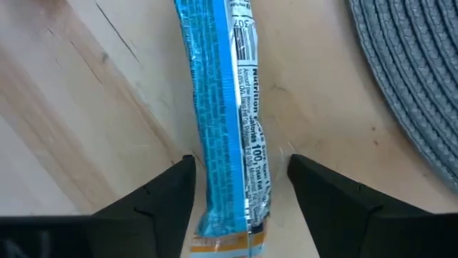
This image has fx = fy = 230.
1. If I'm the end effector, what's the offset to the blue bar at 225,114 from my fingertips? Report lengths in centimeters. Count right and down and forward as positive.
[-1.2, -3.3, -2.2]
